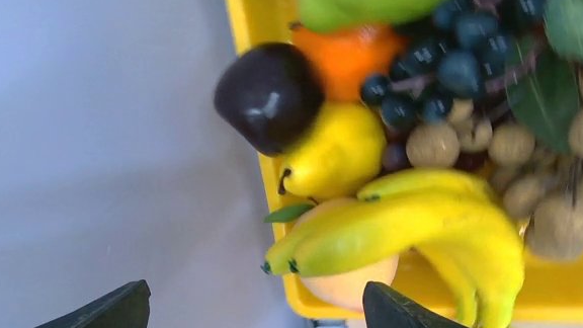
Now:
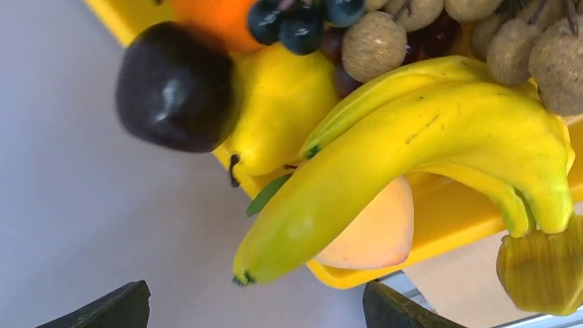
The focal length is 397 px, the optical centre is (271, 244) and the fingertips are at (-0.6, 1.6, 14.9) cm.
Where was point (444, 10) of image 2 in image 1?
[487, 149]
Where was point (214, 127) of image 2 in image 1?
[283, 140]
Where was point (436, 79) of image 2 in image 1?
[470, 190]
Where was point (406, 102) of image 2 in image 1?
[449, 196]
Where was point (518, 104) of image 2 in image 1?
[512, 234]
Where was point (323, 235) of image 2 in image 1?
[358, 260]
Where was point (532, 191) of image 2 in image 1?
[489, 299]
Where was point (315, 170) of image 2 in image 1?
[377, 211]
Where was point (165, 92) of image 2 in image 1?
[272, 96]
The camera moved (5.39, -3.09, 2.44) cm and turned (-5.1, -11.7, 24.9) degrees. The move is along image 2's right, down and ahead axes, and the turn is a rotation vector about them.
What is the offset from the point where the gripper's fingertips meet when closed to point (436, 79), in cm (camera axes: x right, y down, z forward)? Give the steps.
In image 1: (470, 190)
Lens distortion: small
With the camera's turn undone = (470, 190) rotated by (5.1, 11.7, -24.9) degrees = (531, 34)
Disparity in x = 531 - 436 = 95 px
Pixels from centre = 531 - 271 = 260 px
Depth = (focal length × move right - pixels from centre × move ahead) / disparity = (397 × 5.39 - 260 × 2.44) / 95 = (2139.83 - 634.4) / 95 = 1505.43 / 95 = 15.8 cm
Right of the camera = (x - centre x) × depth / focal length = (436 - 271) × 15.8 / 397 = 6.6 cm
Down from the camera = (y - centre y) × depth / focal length = (79 - 244) × 15.8 / 397 = -6.6 cm
From the fingertips = (right, down, depth) - fingertips = (6.6, -6.6, 15.8) - (-0.6, 1.6, 14.9) = (7.2, -8.2, 0.9) cm
Between the fingers? no
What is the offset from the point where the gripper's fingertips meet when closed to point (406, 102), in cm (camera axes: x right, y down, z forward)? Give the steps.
In image 1: (449, 196)
Lens distortion: small
With the camera's turn undone = (449, 196) rotated by (5.1, 11.7, -24.9) degrees = (509, 53)
Disparity in x = 509 - 406 = 103 px
Pixels from centre = 509 - 271 = 238 px
Depth = (focal length × move right - pixels from centre × move ahead) / disparity = (397 × 5.39 - 238 × 2.44) / 103 = (2139.83 - 580.72) / 103 = 1559.11 / 103 = 15.1 cm
Right of the camera = (x - centre x) × depth / focal length = (406 - 271) × 15.1 / 397 = 5.1 cm
Down from the camera = (y - centre y) × depth / focal length = (102 - 244) × 15.1 / 397 = -5.4 cm
From the fingertips = (right, down, depth) - fingertips = (5.1, -5.4, 15.1) - (-0.6, 1.6, 14.9) = (5.7, -7.0, 0.2) cm
Between the fingers? no
